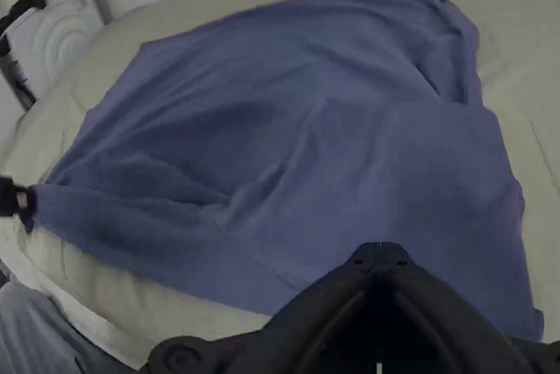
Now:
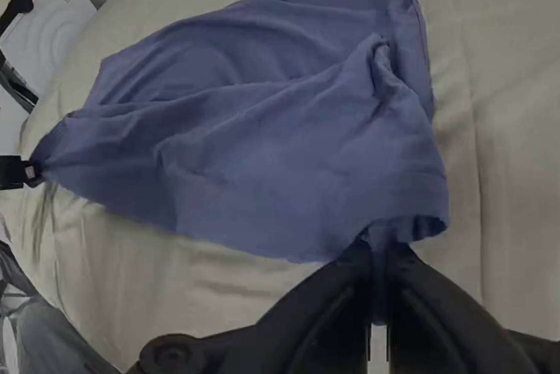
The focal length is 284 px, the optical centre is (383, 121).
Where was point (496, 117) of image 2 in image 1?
[519, 69]
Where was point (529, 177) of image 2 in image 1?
[551, 99]
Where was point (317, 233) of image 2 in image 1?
[413, 127]
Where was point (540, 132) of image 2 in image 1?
[551, 76]
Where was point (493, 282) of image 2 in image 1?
[548, 156]
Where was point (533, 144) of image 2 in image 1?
[548, 82]
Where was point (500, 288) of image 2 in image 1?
[554, 160]
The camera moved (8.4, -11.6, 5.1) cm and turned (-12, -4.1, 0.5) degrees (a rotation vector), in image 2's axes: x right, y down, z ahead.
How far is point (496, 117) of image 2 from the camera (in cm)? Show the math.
In image 1: (519, 69)
Lens distortion: too large to triangulate
Depth by eye ≈ 21.2 cm
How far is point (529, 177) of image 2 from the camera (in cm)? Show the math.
In image 1: (551, 99)
Lens distortion: too large to triangulate
Depth by eye ≈ 18.3 cm
